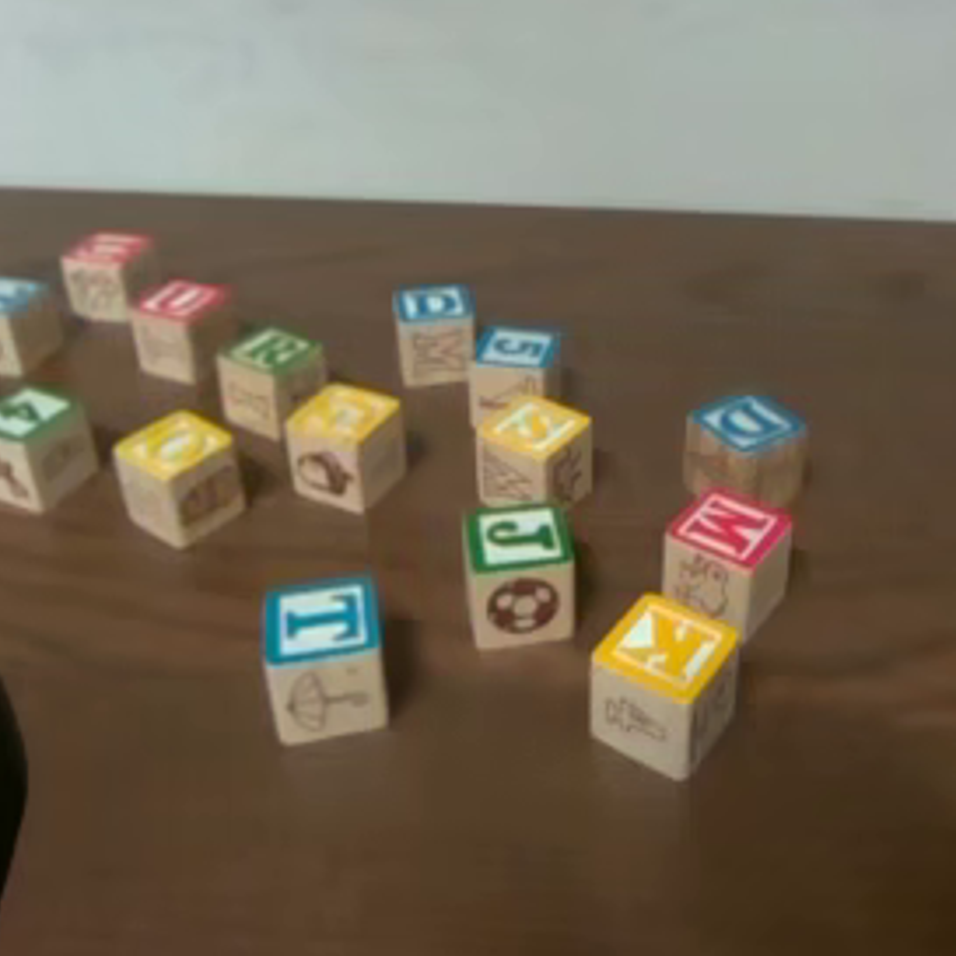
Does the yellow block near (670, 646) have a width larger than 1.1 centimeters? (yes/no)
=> Yes.
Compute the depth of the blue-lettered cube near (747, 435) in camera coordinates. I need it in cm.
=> 38.3
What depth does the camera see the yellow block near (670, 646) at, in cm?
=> 29.9
